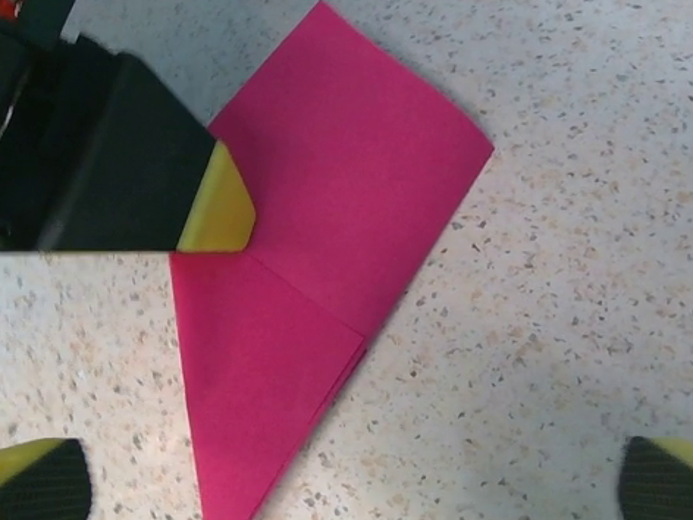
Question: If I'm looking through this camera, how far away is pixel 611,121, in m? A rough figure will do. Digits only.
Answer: 0.23

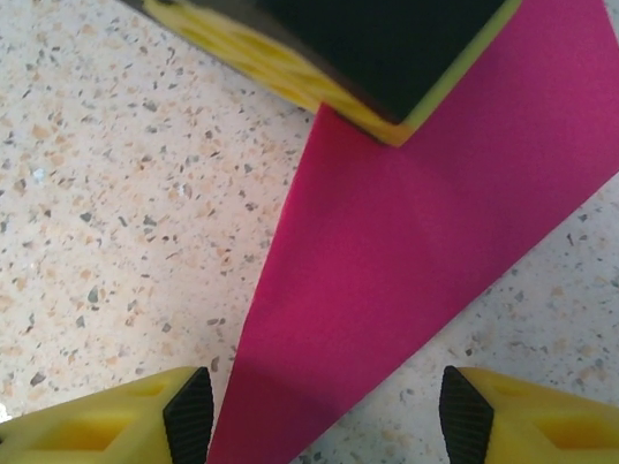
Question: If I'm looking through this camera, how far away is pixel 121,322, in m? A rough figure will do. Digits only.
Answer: 0.13

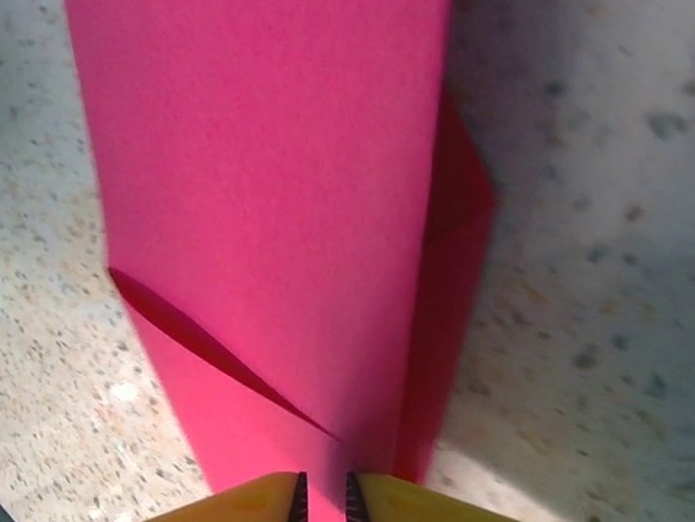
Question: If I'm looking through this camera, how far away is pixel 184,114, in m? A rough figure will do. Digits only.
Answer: 0.11

